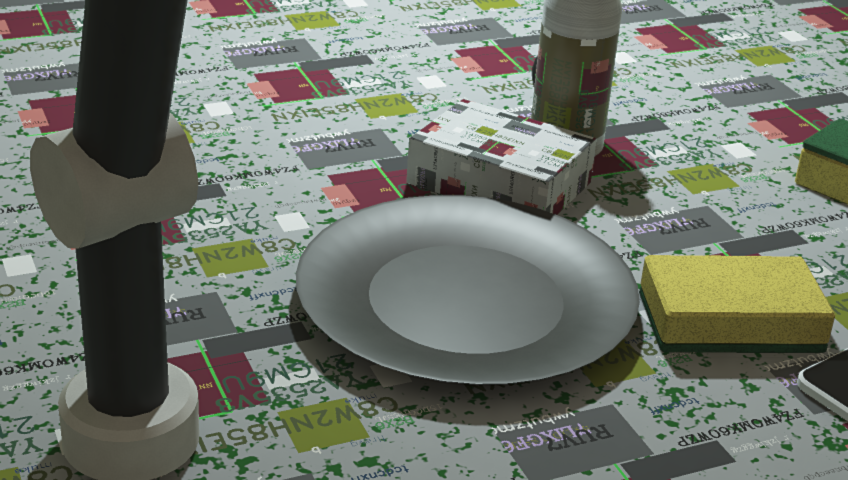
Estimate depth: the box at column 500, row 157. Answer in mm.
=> approximately 980 mm
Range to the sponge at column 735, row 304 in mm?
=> approximately 852 mm
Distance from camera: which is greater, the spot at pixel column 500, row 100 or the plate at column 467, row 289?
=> the spot at pixel column 500, row 100
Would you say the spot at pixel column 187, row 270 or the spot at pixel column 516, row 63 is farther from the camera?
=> the spot at pixel column 516, row 63
